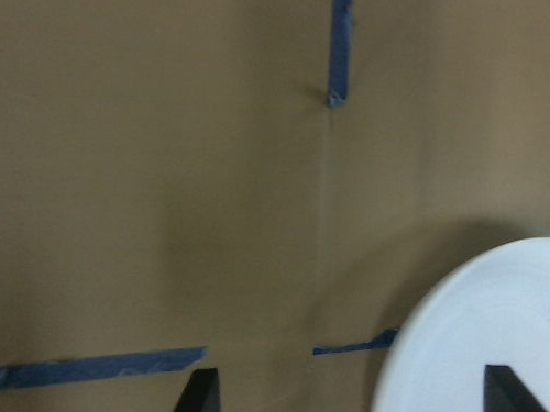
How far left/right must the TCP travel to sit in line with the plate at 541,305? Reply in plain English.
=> It's 13 cm to the right.
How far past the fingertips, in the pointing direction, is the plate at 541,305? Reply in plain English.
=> It's 15 cm.
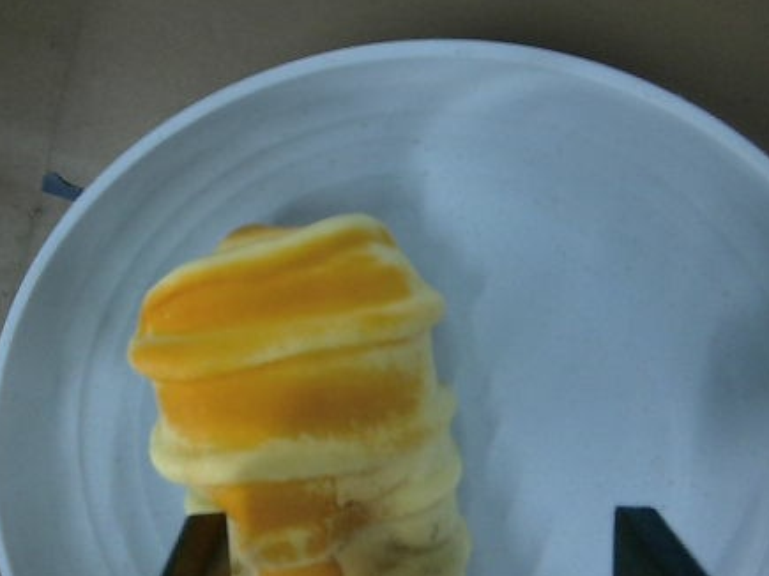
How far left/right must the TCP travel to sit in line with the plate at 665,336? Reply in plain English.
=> It's 6 cm to the right.
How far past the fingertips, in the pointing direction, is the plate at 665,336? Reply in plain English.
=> It's 3 cm.
